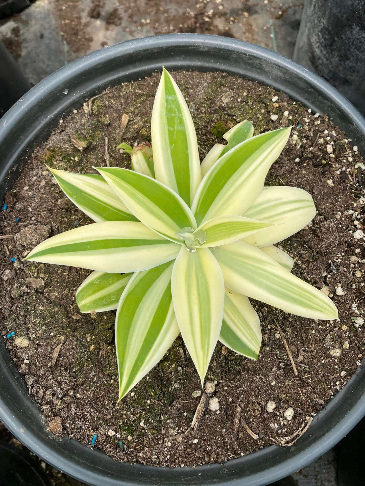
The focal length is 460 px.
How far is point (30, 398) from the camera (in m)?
0.37
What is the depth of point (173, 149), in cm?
31.9
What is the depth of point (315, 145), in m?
0.41
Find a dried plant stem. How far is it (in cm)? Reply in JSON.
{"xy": [287, 349], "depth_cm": 37.8}
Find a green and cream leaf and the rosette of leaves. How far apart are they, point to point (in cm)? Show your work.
Green and cream leaf: at (106, 247), depth: about 29.6 cm
Rosette of leaves: at (186, 242), depth: about 30.4 cm
Difference in the image plane: about 5.1 cm
Depth difference = 30.4 - 29.6 = 0.8 cm
Total distance = sqrt(difference in the image plane^2 + depth difference^2) = sqrt(5.1^2 + 0.8^2) = 5.2 cm
